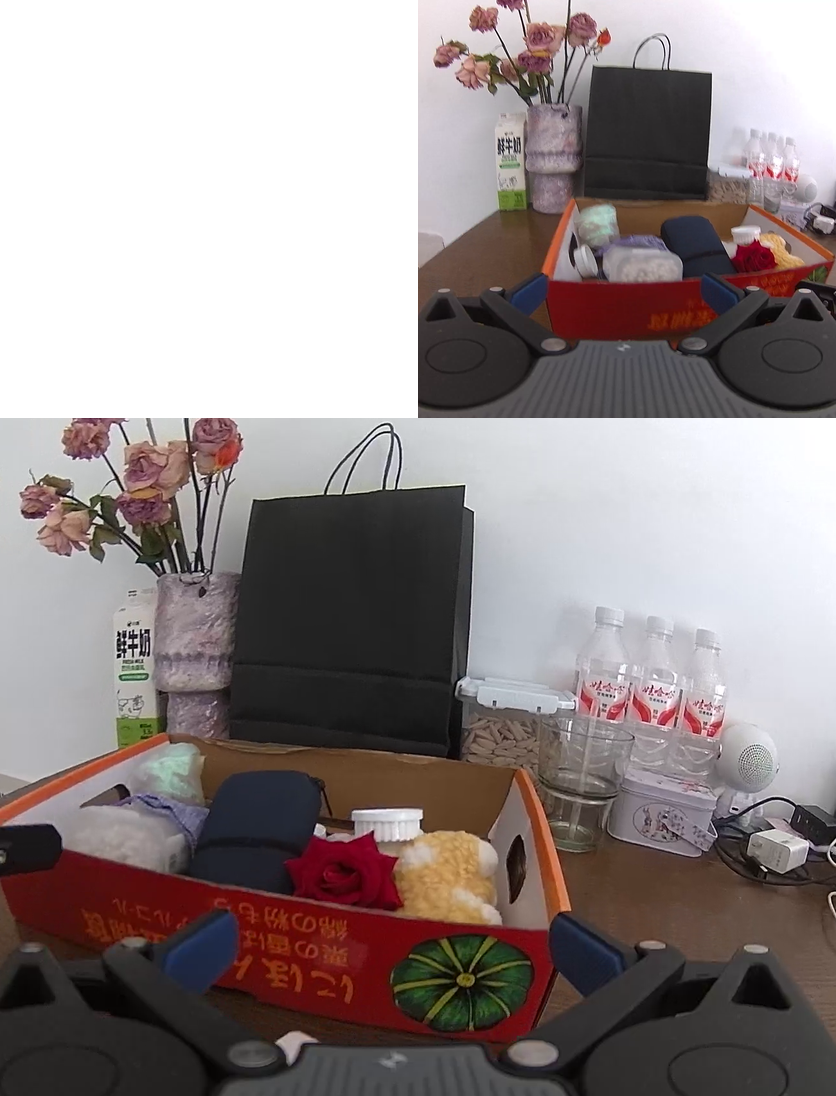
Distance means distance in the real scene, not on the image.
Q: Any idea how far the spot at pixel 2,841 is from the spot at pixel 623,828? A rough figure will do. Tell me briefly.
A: I get 48cm.
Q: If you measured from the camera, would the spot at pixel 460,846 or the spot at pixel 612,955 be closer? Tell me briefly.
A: Looks like the spot at pixel 612,955.
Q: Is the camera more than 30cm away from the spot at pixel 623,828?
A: yes
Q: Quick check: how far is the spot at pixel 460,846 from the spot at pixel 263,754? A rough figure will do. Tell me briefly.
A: About 23cm apart.
